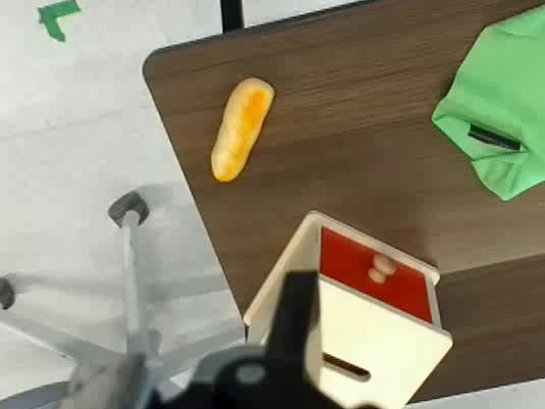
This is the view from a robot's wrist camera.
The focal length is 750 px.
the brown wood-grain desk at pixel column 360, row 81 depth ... 65 cm
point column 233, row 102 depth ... 66 cm
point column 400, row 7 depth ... 61 cm
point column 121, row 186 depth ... 157 cm
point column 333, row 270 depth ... 65 cm
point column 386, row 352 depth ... 65 cm
